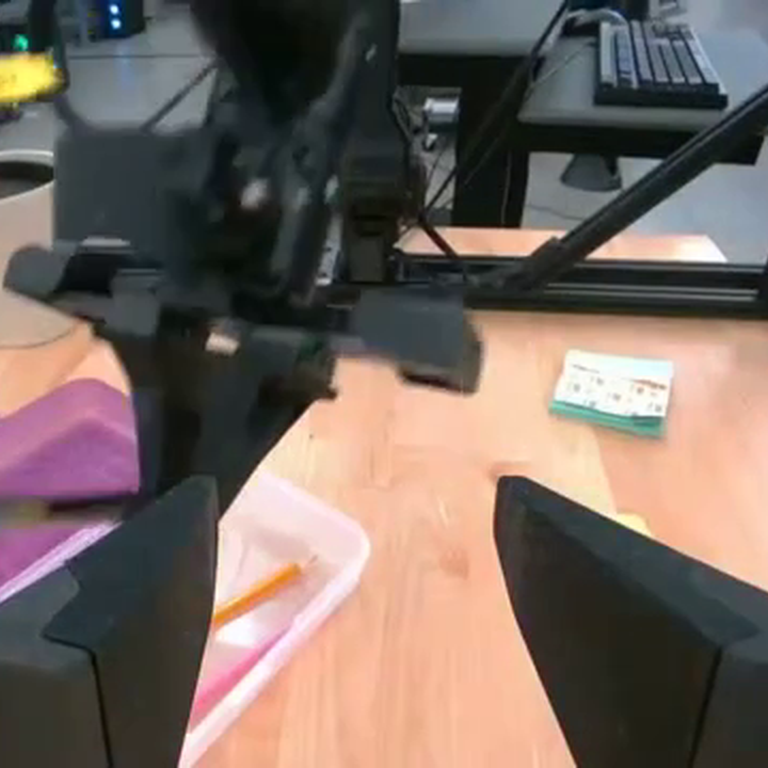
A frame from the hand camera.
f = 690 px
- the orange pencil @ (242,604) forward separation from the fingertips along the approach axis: 222 mm.
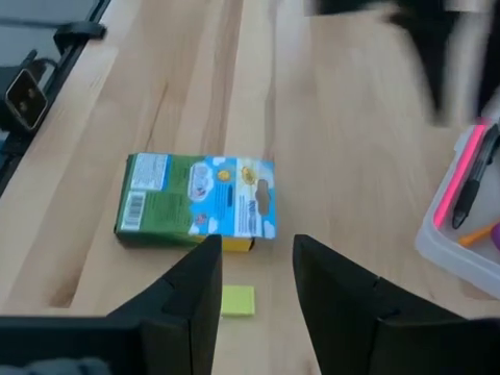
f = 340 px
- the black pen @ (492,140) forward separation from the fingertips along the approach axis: 214 mm.
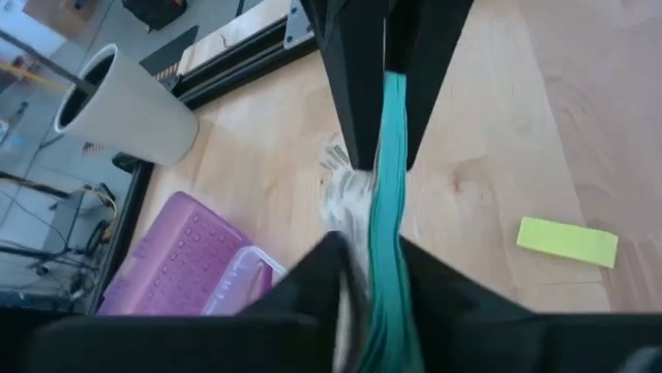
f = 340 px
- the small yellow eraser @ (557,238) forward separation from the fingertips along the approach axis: 88 mm.
